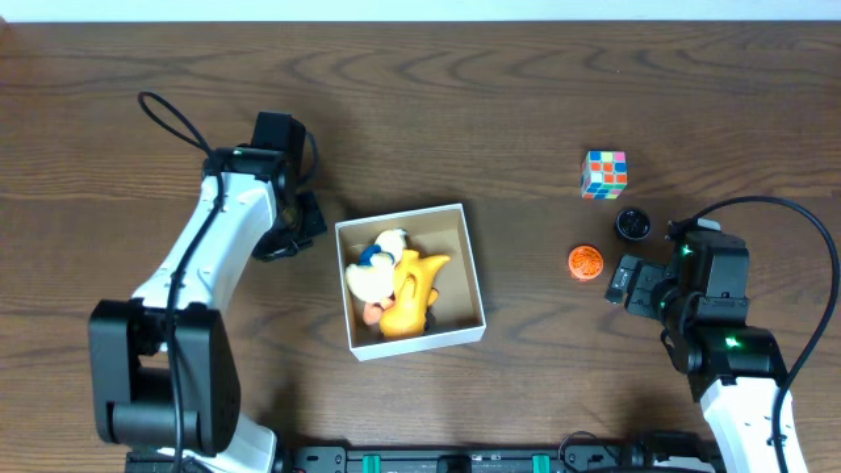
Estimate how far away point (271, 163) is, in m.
0.602
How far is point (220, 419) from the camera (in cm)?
46.4
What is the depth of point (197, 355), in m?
0.433
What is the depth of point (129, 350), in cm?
47.5
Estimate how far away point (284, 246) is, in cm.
77.0
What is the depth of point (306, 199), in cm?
78.9
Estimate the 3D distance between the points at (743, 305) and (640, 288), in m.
0.142
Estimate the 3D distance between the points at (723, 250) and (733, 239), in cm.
4.9
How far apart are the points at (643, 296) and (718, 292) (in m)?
0.139
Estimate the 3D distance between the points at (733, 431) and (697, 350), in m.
0.078
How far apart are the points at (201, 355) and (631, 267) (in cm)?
51.9
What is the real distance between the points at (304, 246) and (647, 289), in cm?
43.5
